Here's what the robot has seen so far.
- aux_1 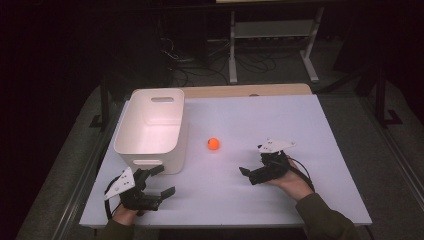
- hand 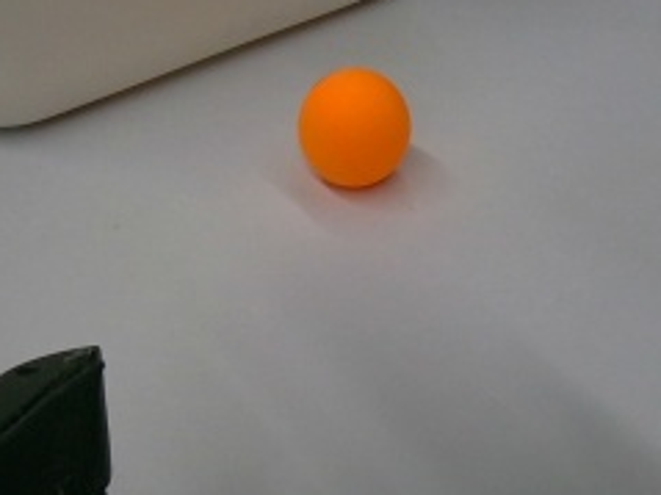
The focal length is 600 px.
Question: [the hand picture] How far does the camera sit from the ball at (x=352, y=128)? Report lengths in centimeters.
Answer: 20 centimeters

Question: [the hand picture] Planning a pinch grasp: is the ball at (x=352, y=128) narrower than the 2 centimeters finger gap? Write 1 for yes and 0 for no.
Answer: 0

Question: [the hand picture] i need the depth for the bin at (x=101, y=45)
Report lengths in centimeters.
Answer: 24 centimeters

